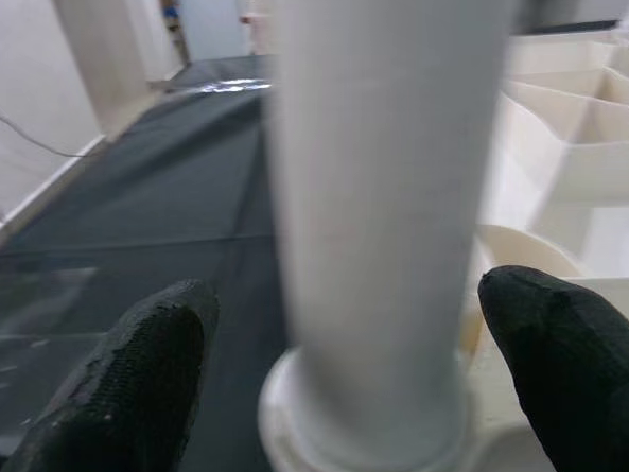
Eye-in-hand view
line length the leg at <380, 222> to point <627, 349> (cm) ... 4
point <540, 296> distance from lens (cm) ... 8
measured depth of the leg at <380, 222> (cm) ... 8
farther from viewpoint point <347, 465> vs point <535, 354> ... point <347, 465>
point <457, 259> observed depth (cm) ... 9
